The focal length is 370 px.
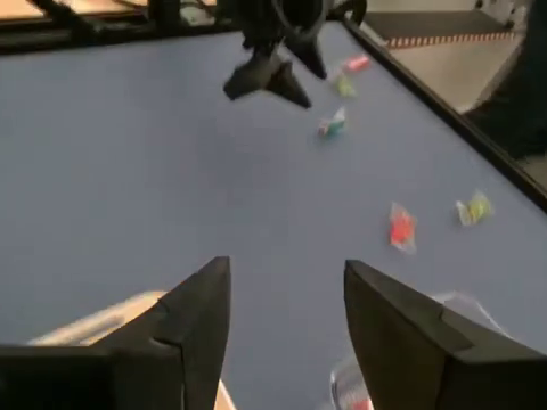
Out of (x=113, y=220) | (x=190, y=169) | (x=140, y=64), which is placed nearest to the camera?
(x=113, y=220)

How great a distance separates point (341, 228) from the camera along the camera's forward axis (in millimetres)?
453

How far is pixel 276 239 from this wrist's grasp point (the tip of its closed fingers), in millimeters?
315

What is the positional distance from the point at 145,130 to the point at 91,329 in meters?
0.301

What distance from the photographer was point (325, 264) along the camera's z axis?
41.7 centimetres

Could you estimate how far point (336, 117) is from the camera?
0.556m

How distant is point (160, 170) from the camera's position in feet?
1.471

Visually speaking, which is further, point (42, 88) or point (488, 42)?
point (488, 42)

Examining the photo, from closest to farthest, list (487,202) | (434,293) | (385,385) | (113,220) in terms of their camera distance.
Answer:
(385,385), (113,220), (434,293), (487,202)

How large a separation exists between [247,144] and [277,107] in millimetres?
101

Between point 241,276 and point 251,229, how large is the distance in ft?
0.199

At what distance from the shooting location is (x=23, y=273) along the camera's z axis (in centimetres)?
33.6

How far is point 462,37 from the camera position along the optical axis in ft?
10.026

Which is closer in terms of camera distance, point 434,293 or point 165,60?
point 434,293

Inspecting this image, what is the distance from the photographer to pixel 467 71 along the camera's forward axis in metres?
2.696

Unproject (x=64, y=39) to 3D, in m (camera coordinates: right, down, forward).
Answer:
(-0.319, -0.253, 0.548)

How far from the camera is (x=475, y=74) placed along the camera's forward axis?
8.842 ft

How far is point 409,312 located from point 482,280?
1.456 feet

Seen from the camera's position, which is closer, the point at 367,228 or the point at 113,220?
the point at 113,220

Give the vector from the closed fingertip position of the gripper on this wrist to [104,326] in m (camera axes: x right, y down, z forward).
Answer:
(-0.127, 0.068, 0.150)

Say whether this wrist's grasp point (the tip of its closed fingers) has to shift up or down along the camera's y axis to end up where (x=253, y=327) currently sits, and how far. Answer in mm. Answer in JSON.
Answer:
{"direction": "down", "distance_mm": 99}

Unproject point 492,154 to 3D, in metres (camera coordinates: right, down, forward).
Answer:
(0.348, -0.080, 0.601)

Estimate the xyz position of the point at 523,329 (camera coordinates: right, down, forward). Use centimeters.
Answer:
(27.7, 13.9, 42.0)

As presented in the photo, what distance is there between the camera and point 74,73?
52.5 centimetres

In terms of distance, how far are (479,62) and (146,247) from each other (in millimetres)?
3178

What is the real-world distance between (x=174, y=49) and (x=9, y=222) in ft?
1.267

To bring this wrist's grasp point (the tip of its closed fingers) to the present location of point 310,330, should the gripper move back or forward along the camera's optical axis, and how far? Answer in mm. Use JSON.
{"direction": "forward", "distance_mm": 255}
